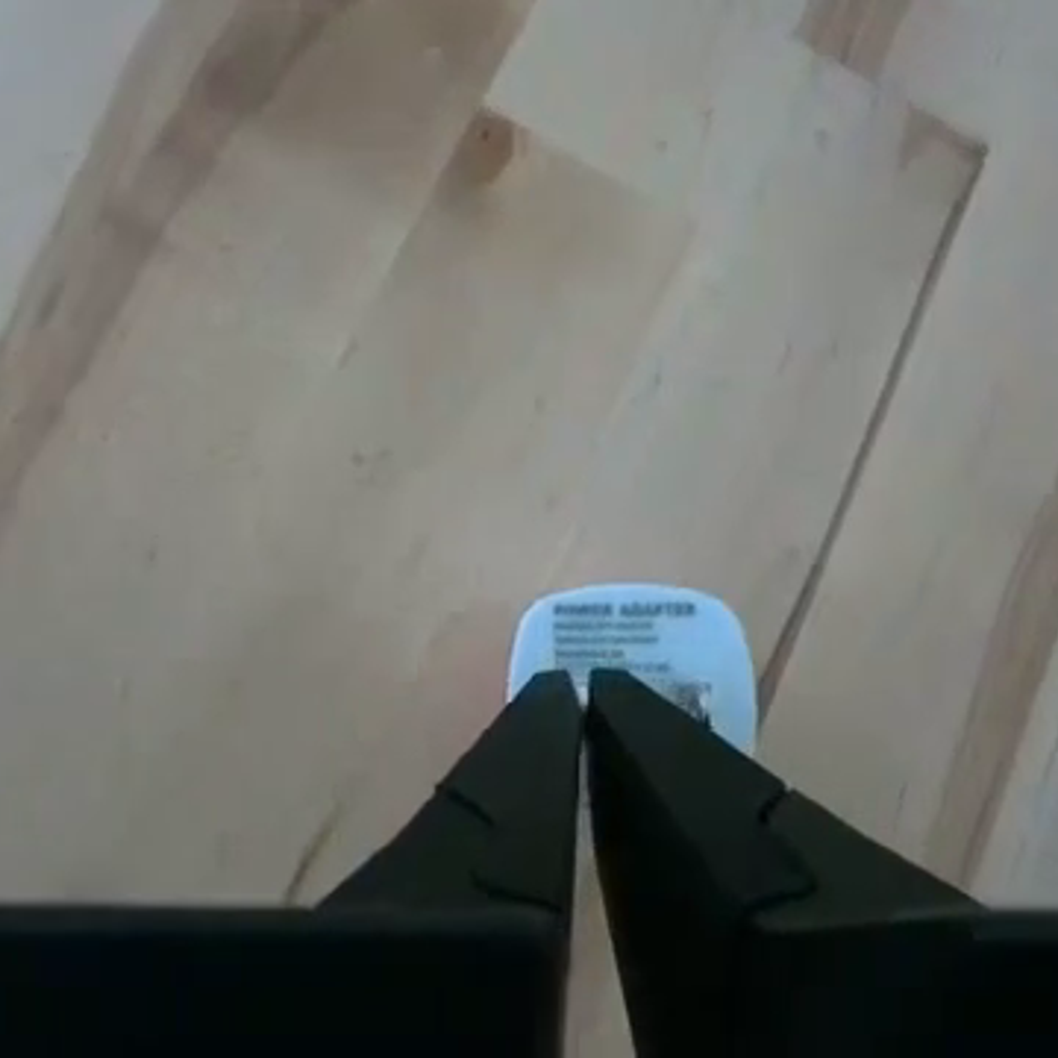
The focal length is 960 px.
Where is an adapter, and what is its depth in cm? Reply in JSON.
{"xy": [636, 630], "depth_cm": 12.2}
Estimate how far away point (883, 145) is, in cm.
17.6
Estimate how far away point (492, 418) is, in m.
0.156
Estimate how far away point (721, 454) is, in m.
0.161
